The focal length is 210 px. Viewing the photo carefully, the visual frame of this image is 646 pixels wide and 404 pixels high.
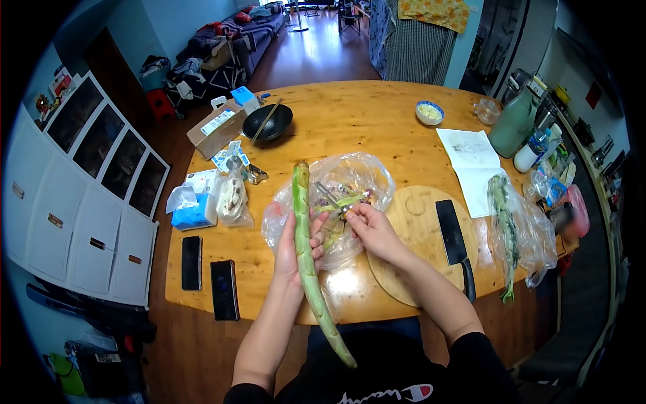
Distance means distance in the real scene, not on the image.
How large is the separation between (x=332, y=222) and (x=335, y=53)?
2.906 m

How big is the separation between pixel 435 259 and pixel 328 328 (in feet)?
1.111

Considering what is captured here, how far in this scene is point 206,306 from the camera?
466 mm

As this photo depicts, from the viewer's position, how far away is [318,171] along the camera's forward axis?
21.18 inches

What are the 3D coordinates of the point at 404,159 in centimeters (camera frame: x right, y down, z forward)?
(26.4, -15.5, 60.6)

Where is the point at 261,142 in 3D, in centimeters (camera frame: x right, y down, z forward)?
(-20.6, -23.0, 67.7)

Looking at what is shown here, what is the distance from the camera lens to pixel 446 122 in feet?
2.160

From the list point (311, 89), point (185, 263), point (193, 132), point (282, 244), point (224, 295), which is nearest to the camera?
point (282, 244)

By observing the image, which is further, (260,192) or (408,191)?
(260,192)

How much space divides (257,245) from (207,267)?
0.574ft

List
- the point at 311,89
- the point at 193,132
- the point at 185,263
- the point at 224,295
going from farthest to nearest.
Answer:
the point at 311,89
the point at 193,132
the point at 185,263
the point at 224,295

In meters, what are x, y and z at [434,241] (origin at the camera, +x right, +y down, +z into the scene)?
(0.294, 0.086, 0.476)

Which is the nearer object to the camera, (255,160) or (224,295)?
(224,295)

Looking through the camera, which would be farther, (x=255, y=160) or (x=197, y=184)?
(x=255, y=160)

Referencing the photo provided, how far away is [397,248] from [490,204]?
44.7 cm

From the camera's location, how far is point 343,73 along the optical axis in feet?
7.238

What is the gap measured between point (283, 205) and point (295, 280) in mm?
247

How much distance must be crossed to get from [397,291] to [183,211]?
606 millimetres

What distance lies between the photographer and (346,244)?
19.13 inches

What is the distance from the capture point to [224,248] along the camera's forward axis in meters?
0.535

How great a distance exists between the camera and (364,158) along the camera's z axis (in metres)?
0.493

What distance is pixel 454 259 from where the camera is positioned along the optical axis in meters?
0.442

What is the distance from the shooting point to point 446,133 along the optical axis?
63.3cm
